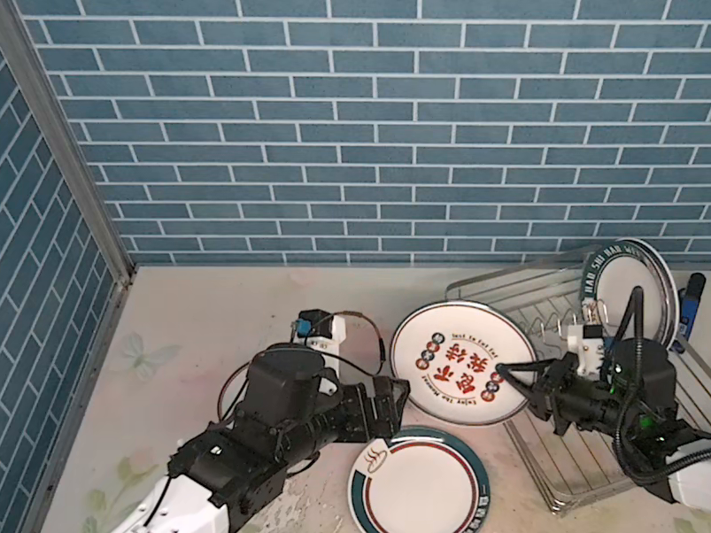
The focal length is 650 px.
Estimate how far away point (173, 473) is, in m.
0.55
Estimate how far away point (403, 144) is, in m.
1.06
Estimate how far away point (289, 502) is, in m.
0.94
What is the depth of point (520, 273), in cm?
109.3
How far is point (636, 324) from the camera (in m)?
0.68
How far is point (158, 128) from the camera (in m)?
1.04
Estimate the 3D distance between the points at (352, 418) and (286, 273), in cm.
60.3
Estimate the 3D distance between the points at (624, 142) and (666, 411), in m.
0.53
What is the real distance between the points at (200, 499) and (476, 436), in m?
0.55
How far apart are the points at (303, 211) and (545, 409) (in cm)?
60.1
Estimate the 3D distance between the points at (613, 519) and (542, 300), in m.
0.41
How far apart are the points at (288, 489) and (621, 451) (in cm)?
48.5
